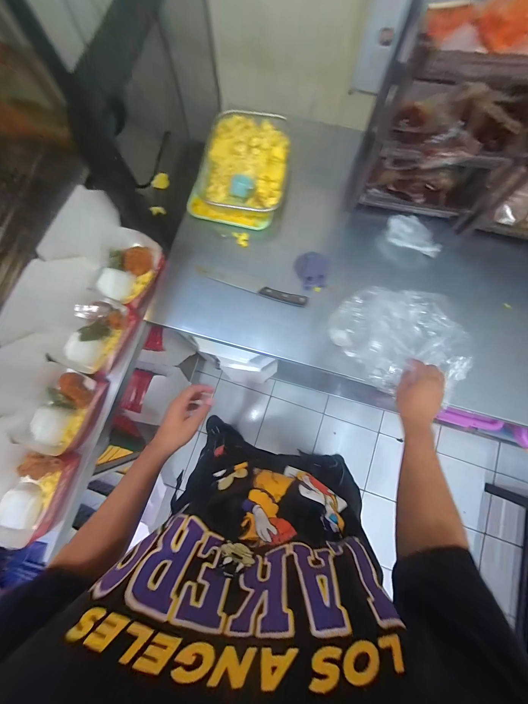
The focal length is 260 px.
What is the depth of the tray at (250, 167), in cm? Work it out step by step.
Edges: (245, 111), (245, 208)
True size ≈ 24.5 cm
Apparent size = 208 − 111 = 97 px
Distance = focal length × true size / apparent size = 260 × 24.5 / 97 = 65.7 cm
